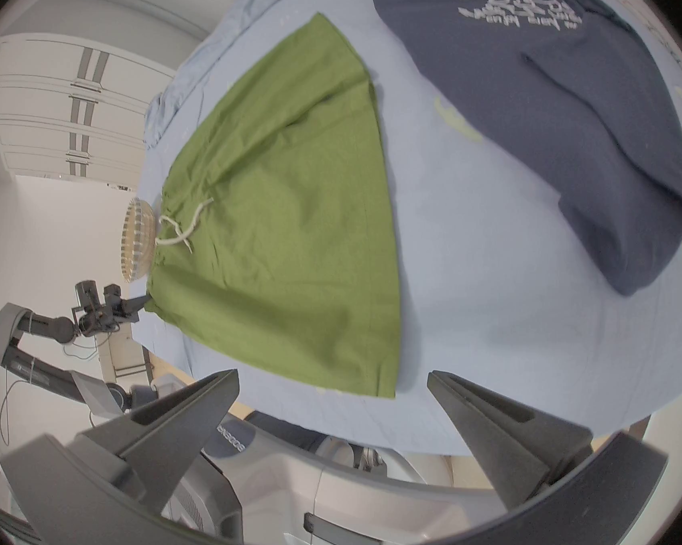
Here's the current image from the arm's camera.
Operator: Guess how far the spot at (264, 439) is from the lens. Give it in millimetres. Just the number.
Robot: 213
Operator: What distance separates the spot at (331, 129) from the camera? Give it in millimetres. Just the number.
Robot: 173
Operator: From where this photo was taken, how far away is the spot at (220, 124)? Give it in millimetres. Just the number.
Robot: 269
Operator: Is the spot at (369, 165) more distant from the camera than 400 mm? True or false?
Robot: False
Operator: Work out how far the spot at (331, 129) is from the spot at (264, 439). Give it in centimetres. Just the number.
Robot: 36.4
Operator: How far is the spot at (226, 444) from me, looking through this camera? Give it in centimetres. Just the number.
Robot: 20.3
